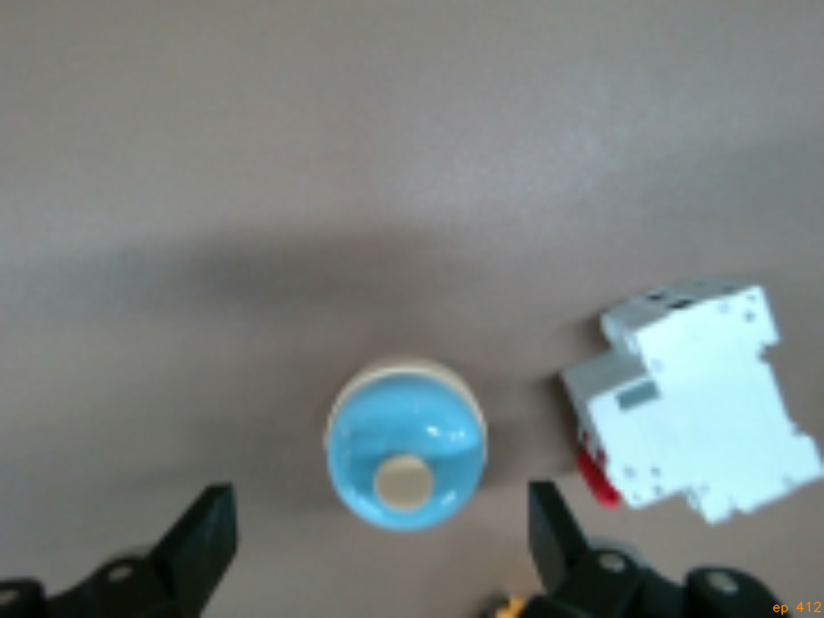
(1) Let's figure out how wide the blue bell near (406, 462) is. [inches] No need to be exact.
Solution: around 2 inches
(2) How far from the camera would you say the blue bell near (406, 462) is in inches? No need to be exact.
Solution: around 7 inches
